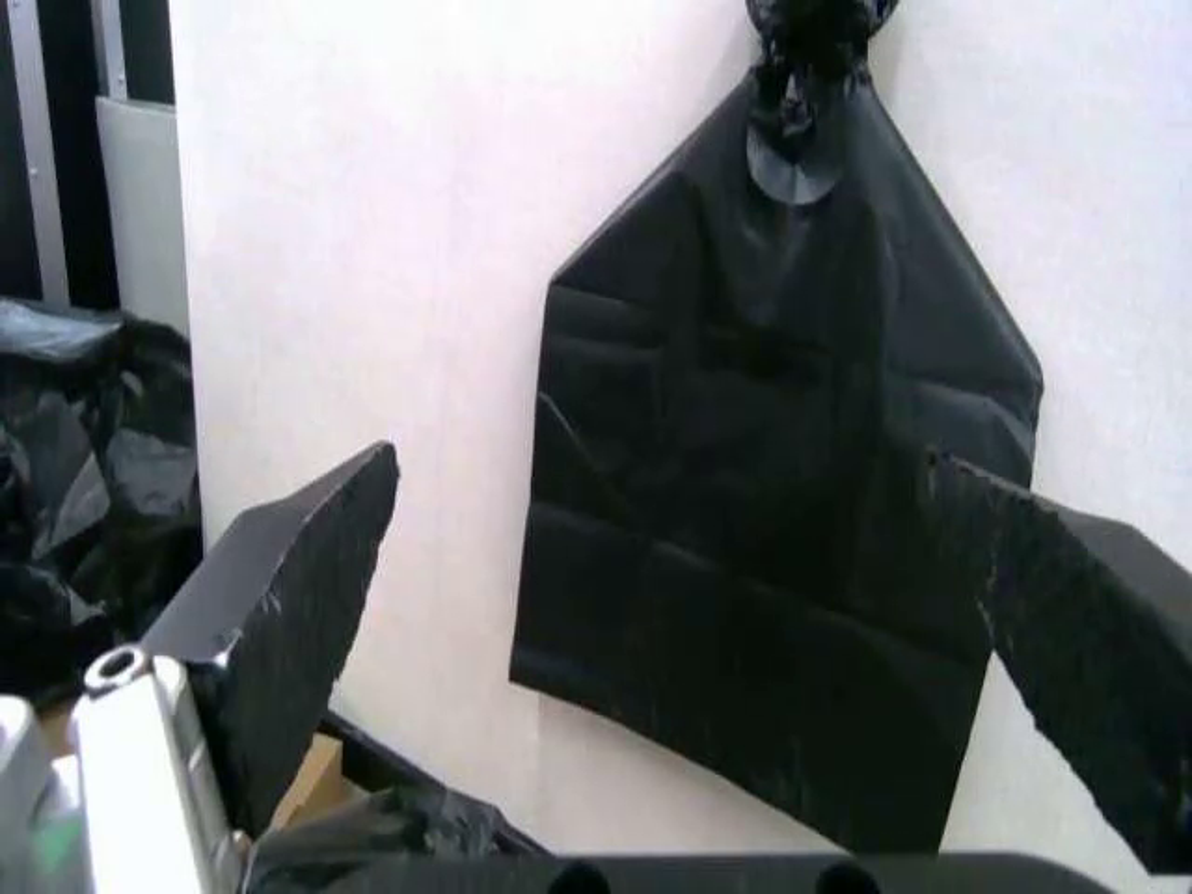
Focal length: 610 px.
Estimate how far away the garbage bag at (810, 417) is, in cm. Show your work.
True size ≈ 30.6 cm
Edge pixels: (539, 382), (1032, 447)
Size in pixels = √((1032 − 539)² + (447 − 382)²) = 497 px
Distance from the camera = focal length × true size / size in pixels = 610 × 30.6 / 497 = 37.6 cm
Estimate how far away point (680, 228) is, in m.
0.391
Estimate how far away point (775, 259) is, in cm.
36.9
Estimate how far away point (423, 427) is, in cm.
53.1
